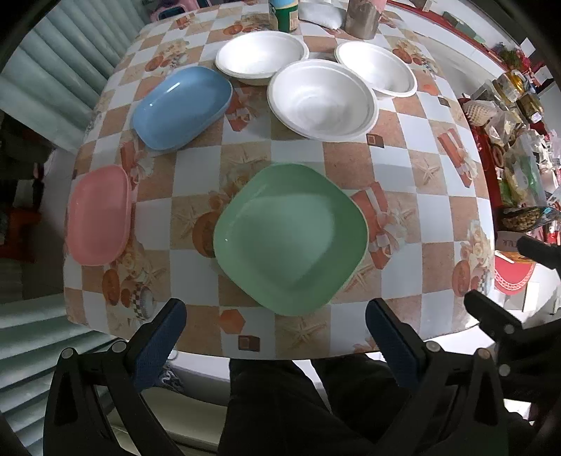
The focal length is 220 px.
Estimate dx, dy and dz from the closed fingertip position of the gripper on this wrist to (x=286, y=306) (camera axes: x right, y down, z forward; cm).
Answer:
(1.2, 3.5, 8.5)

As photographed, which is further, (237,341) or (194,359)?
(194,359)

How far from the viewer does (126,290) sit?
0.781 feet

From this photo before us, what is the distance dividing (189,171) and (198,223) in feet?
0.231

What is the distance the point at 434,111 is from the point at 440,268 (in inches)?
10.17

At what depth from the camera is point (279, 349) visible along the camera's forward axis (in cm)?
22.5

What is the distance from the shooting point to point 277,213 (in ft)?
0.779

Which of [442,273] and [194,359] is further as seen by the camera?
[194,359]

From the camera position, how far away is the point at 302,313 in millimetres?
207

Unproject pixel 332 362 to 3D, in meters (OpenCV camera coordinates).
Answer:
(0.145, 0.312, 0.467)

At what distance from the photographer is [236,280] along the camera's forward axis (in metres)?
0.212

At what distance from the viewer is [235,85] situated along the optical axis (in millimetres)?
259

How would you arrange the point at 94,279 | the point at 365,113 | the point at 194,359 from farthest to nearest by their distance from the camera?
the point at 194,359, the point at 94,279, the point at 365,113

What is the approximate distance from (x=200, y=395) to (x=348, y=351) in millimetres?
840

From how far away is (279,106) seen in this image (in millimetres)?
209

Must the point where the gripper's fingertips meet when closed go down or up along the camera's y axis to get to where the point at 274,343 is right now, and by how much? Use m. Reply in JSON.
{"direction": "down", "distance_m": 0.084}

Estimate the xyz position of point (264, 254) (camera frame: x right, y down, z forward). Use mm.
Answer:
(-12, 17, 235)

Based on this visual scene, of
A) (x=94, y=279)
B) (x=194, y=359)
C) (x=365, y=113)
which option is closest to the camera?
(x=365, y=113)

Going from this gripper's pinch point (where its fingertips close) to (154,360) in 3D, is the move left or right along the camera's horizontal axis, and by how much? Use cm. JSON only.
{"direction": "left", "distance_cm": 4.9}

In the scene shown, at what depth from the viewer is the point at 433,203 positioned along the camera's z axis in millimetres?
232

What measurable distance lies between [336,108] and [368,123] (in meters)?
0.073

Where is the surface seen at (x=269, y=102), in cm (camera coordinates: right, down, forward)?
(-0.6, -15.1, 20.4)

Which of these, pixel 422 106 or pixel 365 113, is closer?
pixel 365 113

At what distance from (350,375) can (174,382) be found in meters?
0.739

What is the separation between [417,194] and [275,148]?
0.194 meters

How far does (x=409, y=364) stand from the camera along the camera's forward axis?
60 millimetres

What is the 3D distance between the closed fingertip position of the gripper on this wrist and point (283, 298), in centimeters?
9.7
